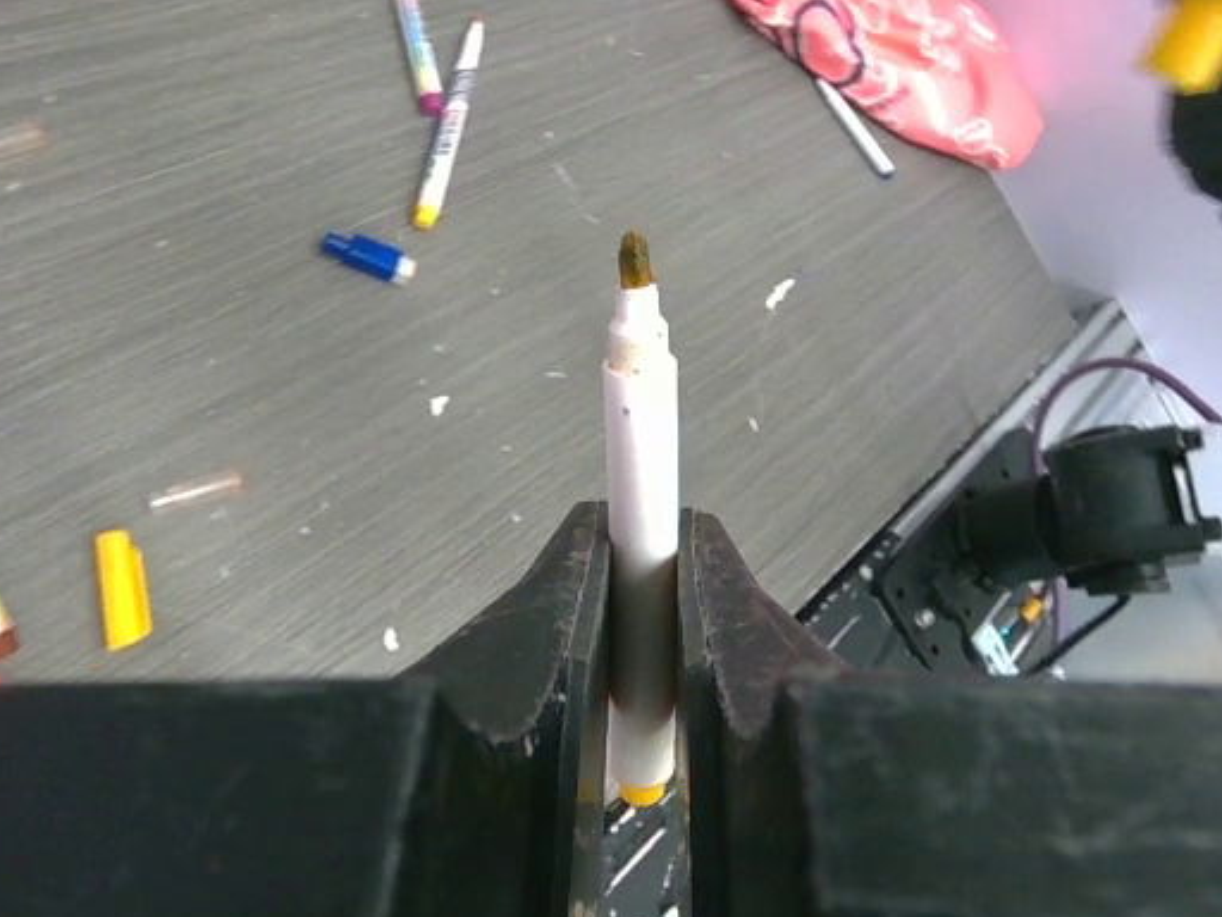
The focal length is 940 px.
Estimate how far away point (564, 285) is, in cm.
48.4
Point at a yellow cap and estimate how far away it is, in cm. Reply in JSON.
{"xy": [120, 569], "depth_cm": 33.2}
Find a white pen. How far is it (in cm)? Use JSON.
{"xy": [640, 366], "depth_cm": 11.0}
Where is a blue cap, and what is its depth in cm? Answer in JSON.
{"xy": [366, 254], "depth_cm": 41.5}
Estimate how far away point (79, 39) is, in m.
0.383
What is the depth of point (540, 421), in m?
0.454
